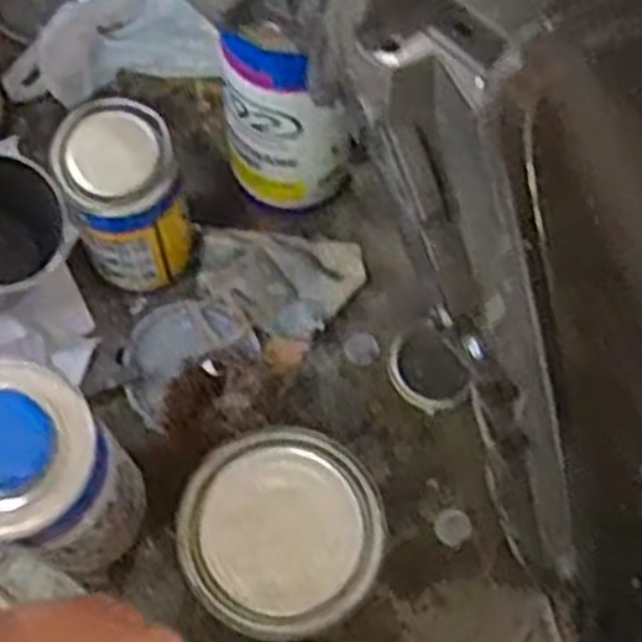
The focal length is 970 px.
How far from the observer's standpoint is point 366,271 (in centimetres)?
66.5

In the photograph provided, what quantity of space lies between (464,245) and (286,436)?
0.438ft

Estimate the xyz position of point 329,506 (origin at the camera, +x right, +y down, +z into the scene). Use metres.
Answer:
(0.004, 0.093, 0.487)

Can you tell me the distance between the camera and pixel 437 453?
2.089ft

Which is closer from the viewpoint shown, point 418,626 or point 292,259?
point 418,626

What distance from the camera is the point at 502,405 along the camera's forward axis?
0.54m

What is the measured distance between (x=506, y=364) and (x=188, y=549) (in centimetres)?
19.2

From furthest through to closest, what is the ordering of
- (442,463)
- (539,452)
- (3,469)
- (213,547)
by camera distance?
(442,463), (539,452), (213,547), (3,469)

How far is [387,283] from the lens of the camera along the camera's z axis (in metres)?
0.67

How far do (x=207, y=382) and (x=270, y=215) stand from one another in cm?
14.6

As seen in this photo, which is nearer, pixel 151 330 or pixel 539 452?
pixel 539 452

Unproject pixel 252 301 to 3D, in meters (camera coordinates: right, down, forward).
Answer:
(-0.046, -0.013, 0.654)

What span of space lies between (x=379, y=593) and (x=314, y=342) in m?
0.17

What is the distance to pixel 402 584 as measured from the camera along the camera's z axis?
0.61 m

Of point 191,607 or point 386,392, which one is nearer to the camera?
point 191,607

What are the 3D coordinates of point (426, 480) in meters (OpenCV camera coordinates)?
(0.068, 0.103, 0.630)

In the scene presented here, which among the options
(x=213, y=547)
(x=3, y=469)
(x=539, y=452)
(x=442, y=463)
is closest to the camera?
(x=3, y=469)

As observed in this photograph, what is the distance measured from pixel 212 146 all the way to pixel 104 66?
100mm

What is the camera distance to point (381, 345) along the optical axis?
65.7cm

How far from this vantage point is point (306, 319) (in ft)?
2.15

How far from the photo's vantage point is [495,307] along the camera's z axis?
51.0 cm

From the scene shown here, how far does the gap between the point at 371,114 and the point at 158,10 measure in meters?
0.29

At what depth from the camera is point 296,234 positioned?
692mm
